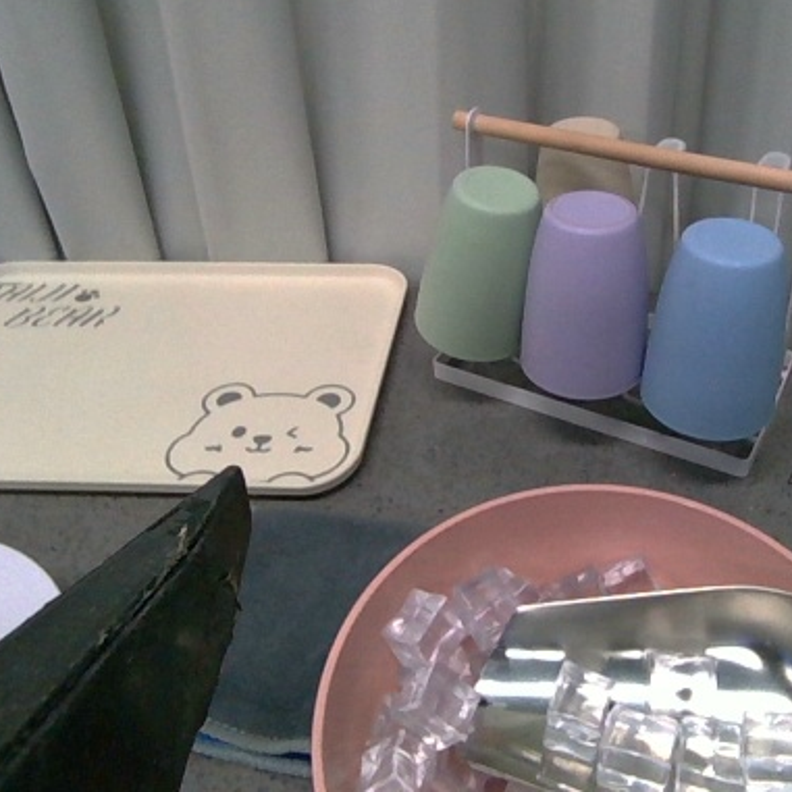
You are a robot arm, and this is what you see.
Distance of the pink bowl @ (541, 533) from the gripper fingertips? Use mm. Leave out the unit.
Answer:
274
